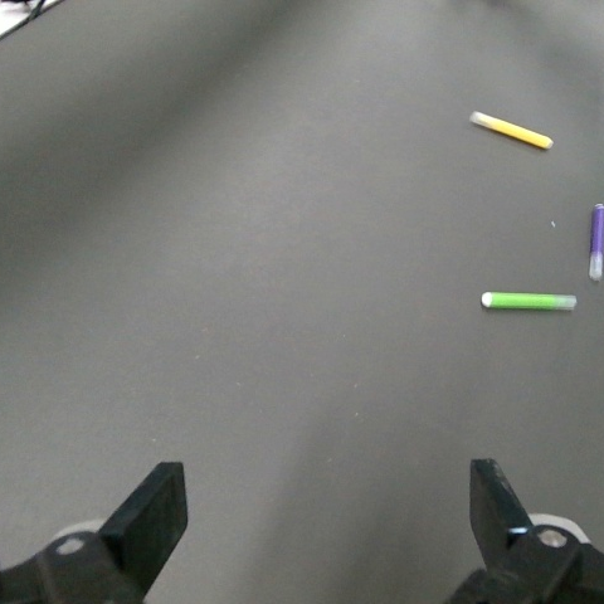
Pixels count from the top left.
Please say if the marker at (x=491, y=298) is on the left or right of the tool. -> right
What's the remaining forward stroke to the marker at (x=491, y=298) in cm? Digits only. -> 41.0
